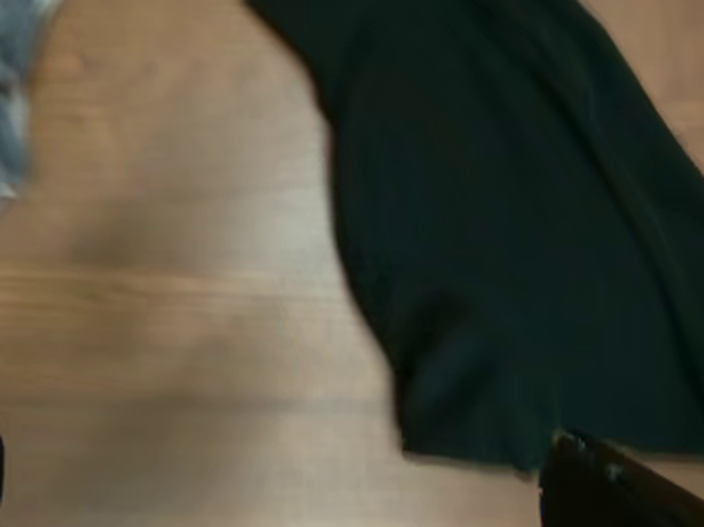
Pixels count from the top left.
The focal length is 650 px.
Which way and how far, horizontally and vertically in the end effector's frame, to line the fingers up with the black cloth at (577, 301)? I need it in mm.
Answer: right by 179; down by 137
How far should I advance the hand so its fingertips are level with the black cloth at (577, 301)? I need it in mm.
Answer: 253
